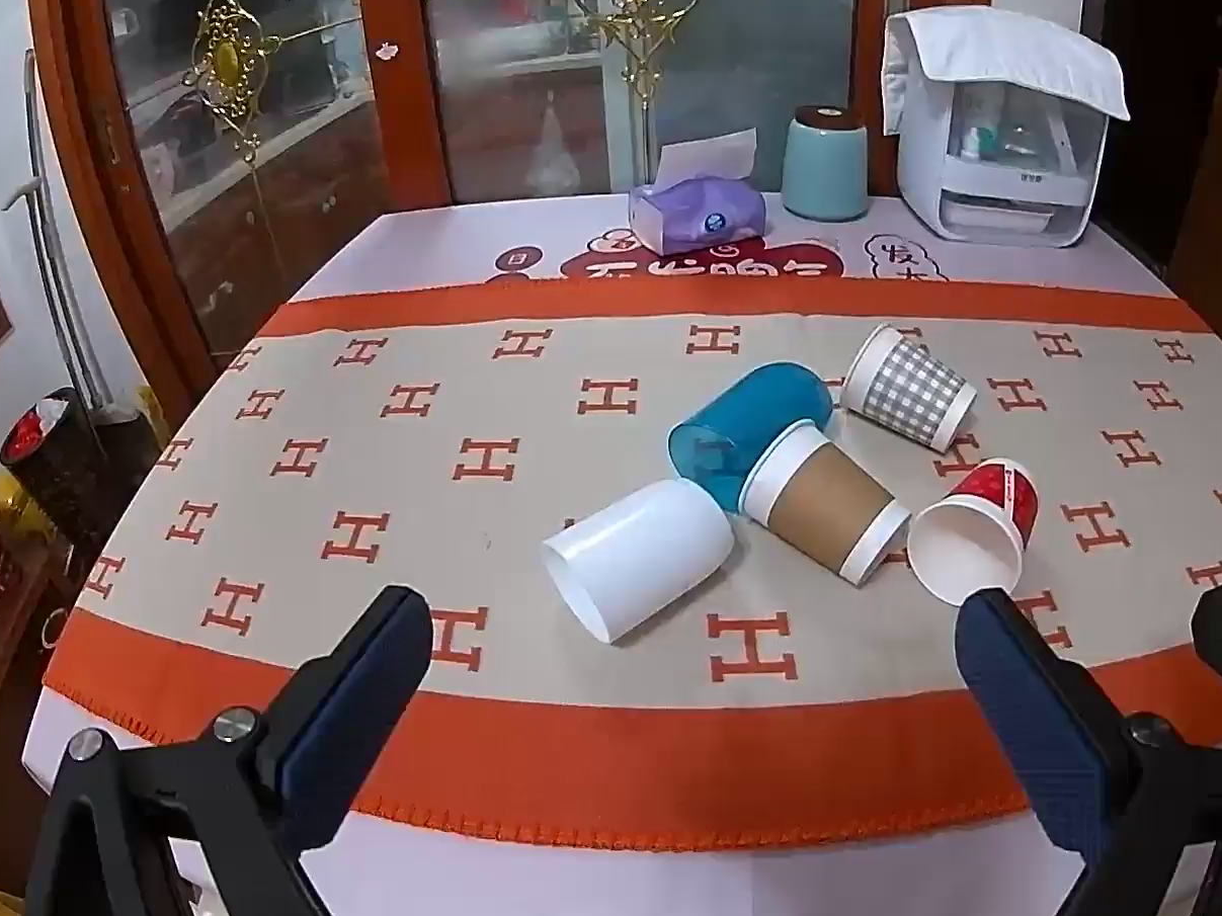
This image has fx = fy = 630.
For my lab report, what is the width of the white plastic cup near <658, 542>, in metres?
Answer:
Around 0.06 m across.
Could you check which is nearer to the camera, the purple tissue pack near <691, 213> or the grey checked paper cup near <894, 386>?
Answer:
The grey checked paper cup is in front.
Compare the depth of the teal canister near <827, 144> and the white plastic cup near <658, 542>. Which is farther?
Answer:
That's the teal canister.
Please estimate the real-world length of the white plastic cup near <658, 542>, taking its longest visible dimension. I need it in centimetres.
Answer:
I'd say 10 cm.
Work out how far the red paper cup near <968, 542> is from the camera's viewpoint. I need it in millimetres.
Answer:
Depth: 325 mm.
